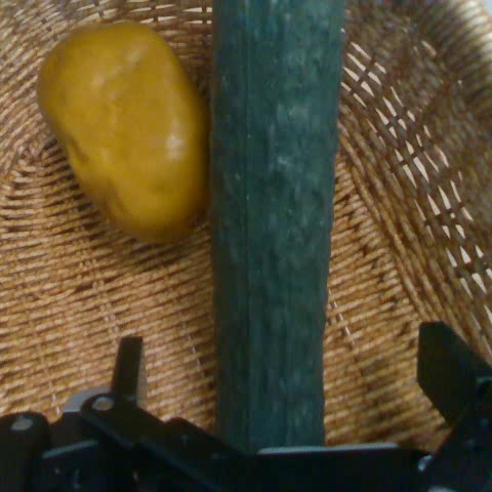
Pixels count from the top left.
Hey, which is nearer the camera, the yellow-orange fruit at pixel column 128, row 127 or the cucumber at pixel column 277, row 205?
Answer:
the cucumber
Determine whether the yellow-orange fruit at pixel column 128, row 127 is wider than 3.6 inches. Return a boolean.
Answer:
false
